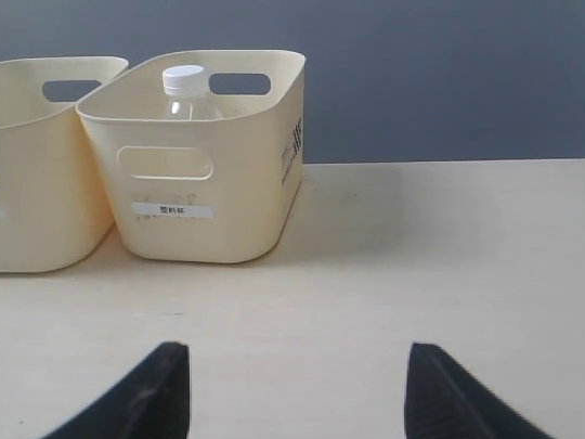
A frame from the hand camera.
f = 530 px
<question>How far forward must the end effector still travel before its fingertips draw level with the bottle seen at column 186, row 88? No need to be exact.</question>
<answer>Around 39 centimeters forward.</answer>
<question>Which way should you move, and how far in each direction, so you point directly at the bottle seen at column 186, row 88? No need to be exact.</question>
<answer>Move 10 centimeters left and 3 centimeters up to align with the bottle seen at column 186, row 88.</answer>
